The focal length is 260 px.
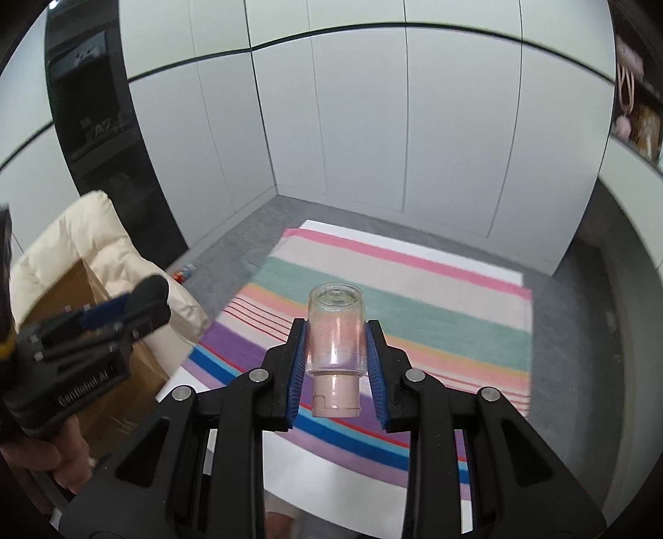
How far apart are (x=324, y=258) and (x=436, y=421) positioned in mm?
496

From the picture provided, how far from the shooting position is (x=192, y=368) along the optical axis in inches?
14.44

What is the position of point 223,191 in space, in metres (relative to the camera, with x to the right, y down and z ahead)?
(-0.629, -0.399, 1.329)

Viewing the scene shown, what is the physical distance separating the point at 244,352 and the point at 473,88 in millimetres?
1130

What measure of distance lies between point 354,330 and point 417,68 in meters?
1.102

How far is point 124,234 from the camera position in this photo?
52.9 centimetres

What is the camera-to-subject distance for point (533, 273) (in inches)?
40.25

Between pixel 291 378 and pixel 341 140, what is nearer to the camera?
pixel 291 378

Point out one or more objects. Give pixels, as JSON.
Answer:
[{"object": "small clear bottle", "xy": [336, 332]}]

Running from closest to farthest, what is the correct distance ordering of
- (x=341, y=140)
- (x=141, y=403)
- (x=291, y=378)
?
1. (x=291, y=378)
2. (x=141, y=403)
3. (x=341, y=140)

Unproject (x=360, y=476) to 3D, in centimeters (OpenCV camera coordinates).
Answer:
(3.5, 27.7, 24.0)

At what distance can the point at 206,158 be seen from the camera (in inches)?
45.45

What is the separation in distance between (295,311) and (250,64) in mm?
1448

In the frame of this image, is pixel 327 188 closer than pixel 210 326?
No

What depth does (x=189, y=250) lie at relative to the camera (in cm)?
125.4

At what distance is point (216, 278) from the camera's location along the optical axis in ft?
3.873

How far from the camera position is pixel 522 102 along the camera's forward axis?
2.064 ft

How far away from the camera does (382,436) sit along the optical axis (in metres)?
0.280
